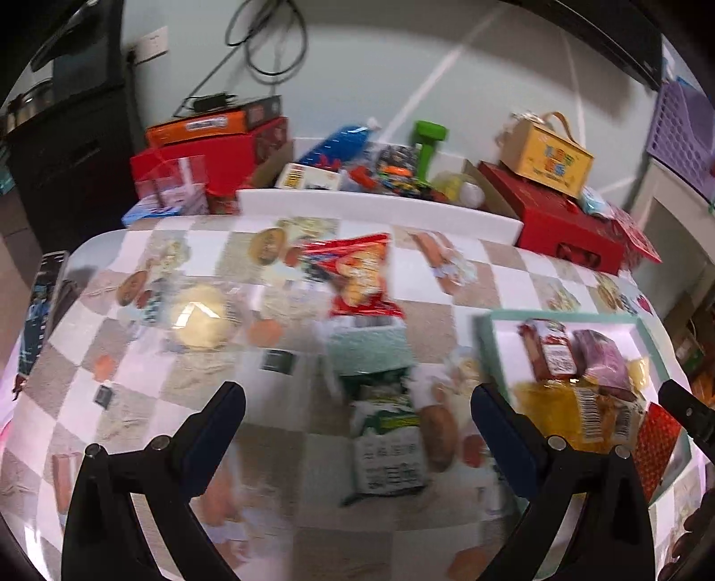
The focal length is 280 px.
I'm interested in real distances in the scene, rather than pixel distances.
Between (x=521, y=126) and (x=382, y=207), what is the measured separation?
16.32 inches

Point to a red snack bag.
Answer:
[360, 277]

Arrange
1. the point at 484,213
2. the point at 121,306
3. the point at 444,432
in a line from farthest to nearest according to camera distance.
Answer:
the point at 484,213 > the point at 121,306 > the point at 444,432

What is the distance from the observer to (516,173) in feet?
1.536

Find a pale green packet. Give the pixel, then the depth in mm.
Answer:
[369,349], 195 mm

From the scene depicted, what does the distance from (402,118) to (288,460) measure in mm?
641

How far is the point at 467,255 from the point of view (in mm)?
307

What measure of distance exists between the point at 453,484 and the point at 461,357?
111 millimetres

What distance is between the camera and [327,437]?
0.173 metres

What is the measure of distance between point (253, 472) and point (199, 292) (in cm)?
13.9

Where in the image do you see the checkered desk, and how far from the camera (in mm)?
(134, 385), 172 mm

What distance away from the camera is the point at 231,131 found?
36.9 cm

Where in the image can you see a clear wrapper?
(201, 317)

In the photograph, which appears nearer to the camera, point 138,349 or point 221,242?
point 138,349

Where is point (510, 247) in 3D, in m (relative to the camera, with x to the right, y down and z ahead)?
(0.216, -0.085, 0.337)

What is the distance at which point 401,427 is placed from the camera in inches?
6.22

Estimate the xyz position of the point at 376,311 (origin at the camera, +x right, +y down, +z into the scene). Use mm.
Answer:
(16, 3, 221)

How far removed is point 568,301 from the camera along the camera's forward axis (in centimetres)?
28.5

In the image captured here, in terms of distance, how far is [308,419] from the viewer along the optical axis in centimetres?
18.0

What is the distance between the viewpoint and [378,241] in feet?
0.766

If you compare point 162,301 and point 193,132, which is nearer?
point 162,301
